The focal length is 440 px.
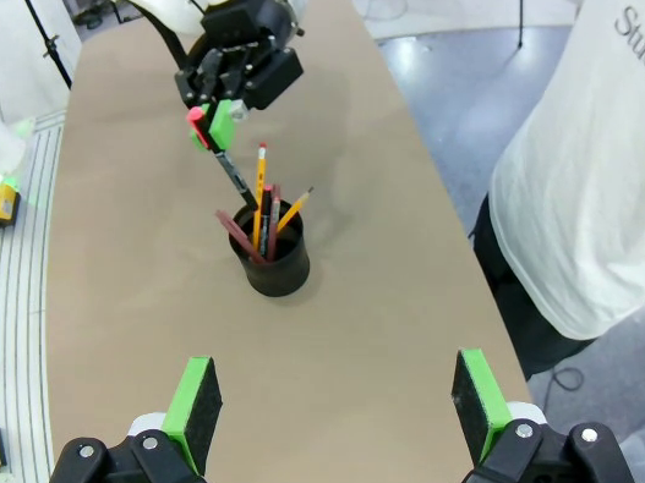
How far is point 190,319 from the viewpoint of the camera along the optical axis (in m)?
0.539

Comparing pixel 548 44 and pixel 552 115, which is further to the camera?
pixel 548 44

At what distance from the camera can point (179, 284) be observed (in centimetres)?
56.3

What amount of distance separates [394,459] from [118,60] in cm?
86.7

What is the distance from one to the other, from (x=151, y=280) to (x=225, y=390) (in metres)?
0.183

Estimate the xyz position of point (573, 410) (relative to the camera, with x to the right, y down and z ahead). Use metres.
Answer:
(0.836, 0.567, 1.248)

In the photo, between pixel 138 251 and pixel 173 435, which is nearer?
pixel 173 435

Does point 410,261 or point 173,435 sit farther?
point 410,261

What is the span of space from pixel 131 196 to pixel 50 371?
286 millimetres

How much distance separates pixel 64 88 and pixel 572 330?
2299mm

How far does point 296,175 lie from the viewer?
0.632 meters

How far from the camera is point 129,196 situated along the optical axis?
634 millimetres

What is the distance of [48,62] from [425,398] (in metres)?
2.139

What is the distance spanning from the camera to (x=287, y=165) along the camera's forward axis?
64.2 centimetres

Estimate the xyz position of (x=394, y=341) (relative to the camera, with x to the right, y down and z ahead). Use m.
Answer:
(0.085, 0.119, 0.513)

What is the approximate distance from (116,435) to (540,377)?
51.66 inches

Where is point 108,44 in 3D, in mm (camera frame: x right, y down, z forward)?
(-471, -430, 830)

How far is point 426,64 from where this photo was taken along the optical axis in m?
2.096

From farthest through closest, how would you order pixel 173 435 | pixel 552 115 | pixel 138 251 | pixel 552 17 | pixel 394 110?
pixel 552 17, pixel 394 110, pixel 138 251, pixel 552 115, pixel 173 435

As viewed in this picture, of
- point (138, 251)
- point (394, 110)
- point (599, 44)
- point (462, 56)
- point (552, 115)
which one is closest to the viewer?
point (599, 44)

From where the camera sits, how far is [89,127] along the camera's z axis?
712 millimetres

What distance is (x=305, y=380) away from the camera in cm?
49.7

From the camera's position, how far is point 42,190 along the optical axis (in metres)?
0.821
